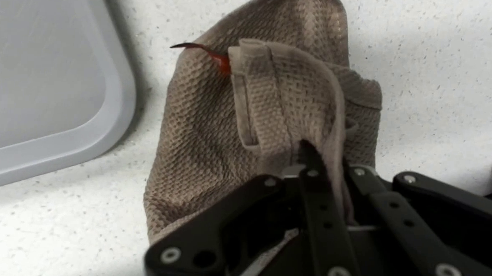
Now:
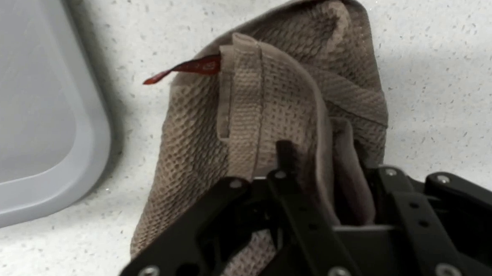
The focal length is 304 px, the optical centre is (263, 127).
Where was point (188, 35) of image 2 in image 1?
[195, 3]
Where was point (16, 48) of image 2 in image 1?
[55, 18]
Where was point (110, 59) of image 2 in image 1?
[131, 26]
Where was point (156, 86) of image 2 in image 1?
[170, 49]
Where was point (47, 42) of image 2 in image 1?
[81, 12]
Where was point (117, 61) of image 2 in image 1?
[137, 28]
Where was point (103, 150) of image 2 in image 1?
[130, 104]
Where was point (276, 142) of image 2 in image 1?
moved
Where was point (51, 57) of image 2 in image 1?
[85, 26]
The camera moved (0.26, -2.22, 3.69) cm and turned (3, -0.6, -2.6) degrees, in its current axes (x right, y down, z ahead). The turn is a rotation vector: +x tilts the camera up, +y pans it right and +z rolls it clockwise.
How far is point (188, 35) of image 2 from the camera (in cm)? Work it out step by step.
Match in image 1: (195, 3)
Lens distortion: small
Without the rotation = (195, 3) rotated by (-3, 0.6, 2.6) degrees = (205, 19)
Disparity in x = 205 − 188 = 17 px
Pixels from centre = 205 − 263 = -58 px
Depth = (focal length × move right − pixels from centre × move ahead) ÷ disparity = (304 × 0.26 − (-58) × 3.69) ÷ 17 = (79.04 − (-214.02)) ÷ 17 = 293.06 ÷ 17 = 17.2 cm
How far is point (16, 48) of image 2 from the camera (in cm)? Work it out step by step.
Match in image 1: (55, 18)
Lens distortion: small
Without the rotation = (55, 18) rotated by (-3, 0.6, 2.6) degrees = (68, 27)
Disparity in x = 68 − 16 = 52 px
Pixels from centre = 68 − 263 = -195 px
Depth = (focal length × move right − pixels from centre × move ahead) ÷ disparity = (304 × 0.26 − (-195) × 3.69) ÷ 52 = (79.04 − (-719.55)) ÷ 52 = 798.59 ÷ 52 = 15.4 cm
